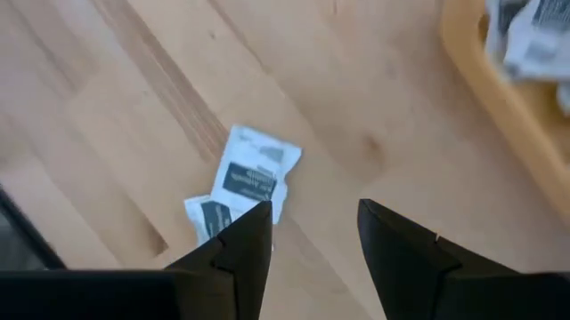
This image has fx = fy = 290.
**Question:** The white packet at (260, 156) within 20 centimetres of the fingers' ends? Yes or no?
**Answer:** Yes

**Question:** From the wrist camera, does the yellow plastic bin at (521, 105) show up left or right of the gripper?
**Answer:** Right

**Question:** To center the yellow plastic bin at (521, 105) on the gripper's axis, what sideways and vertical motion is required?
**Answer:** Right 12.4 centimetres; up 2.8 centimetres

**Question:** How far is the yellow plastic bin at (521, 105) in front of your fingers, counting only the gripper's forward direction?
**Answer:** 7.0 centimetres

